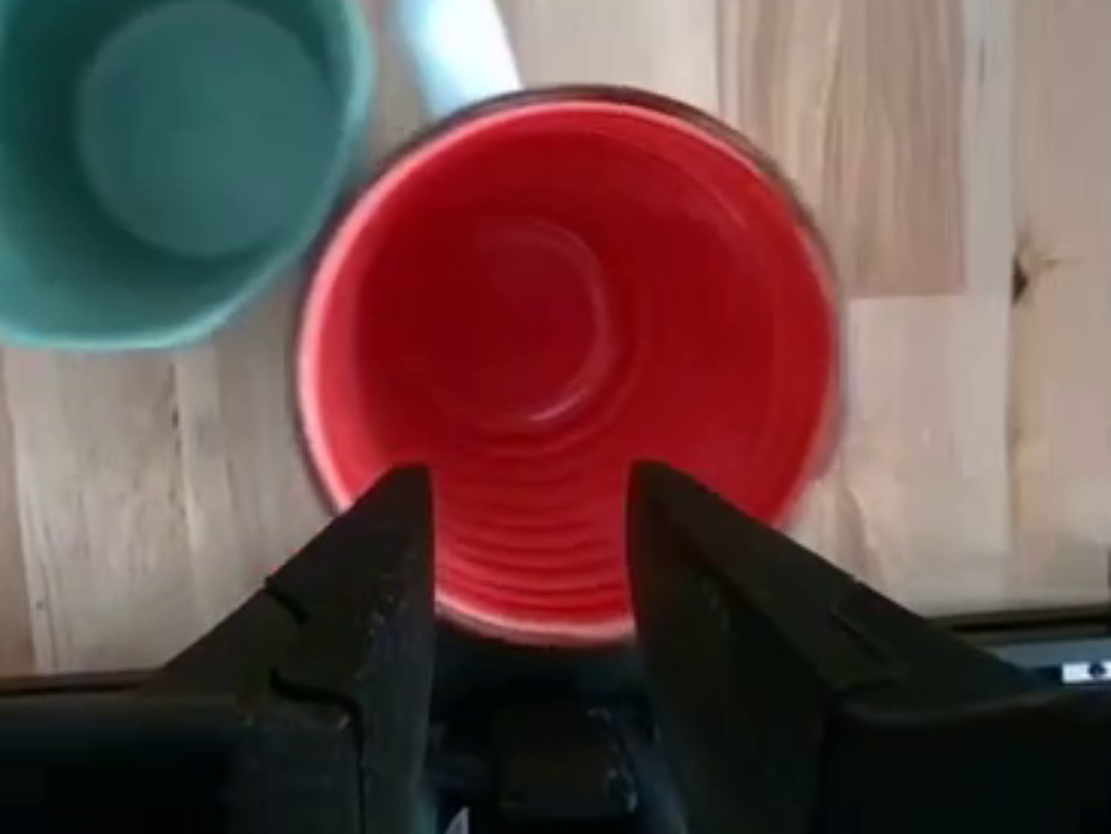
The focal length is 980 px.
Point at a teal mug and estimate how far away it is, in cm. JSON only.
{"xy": [83, 37], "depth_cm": 22.8}
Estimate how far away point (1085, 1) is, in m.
0.249
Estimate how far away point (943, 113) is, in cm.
25.1
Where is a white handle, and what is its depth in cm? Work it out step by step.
Location: (451, 31)
Edges: (401, 43), (496, 11)
Size in pixels = sqrt((496 - 401)**2 + (43 - 11)**2) = 100 px
Real size ~ 2.5 cm
Distance from the camera = focal length * real size / size in pixels = 980 * 2.5 / 100 = 24.5 cm
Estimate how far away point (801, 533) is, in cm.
26.1
